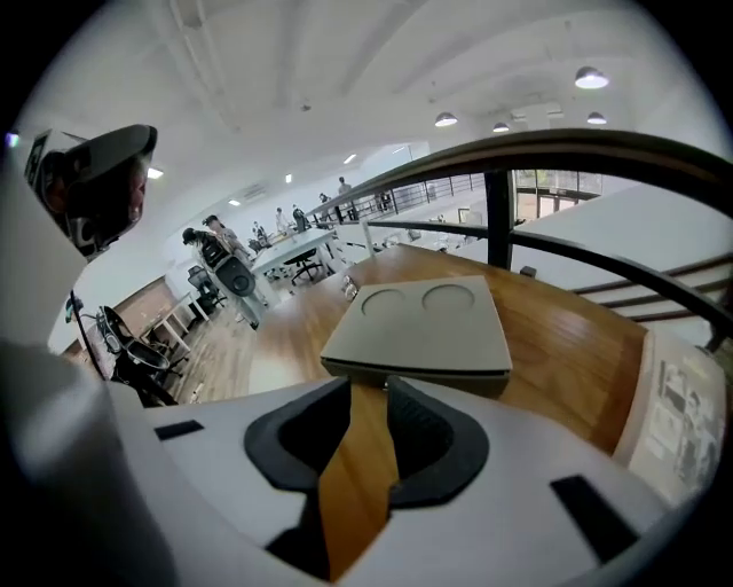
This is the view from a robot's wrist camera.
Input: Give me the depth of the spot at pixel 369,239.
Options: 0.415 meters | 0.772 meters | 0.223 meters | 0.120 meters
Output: 0.772 meters
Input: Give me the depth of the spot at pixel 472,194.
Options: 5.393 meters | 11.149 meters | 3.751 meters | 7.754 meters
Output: 5.393 meters
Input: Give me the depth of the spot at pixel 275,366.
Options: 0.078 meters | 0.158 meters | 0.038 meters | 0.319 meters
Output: 0.319 meters
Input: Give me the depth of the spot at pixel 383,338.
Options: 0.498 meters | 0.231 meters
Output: 0.231 meters
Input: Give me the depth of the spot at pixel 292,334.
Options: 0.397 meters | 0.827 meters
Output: 0.397 meters
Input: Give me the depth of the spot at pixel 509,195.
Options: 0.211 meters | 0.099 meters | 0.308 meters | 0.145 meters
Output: 0.308 meters
